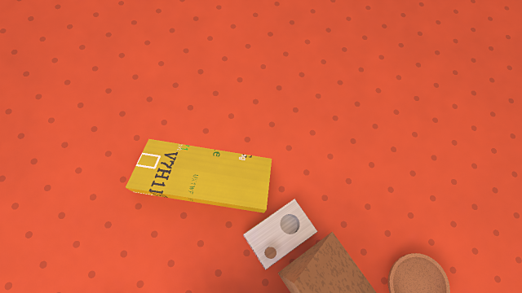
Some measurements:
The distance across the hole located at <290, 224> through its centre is 1.9 centimetres.
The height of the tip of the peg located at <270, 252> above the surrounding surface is 1.0 centimetres.
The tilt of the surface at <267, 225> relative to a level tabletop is 0 deg.
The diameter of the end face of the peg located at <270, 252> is 1.0 centimetres.
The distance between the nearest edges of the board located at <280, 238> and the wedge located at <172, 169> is 0.6 centimetres.
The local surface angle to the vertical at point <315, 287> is 35 deg.
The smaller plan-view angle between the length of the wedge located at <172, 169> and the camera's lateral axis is 8 deg.
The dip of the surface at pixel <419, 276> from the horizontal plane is 0 deg.
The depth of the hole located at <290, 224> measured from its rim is 1.3 centimetres.
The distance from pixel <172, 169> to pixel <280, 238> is 12.6 centimetres.
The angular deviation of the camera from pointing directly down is 18 deg.
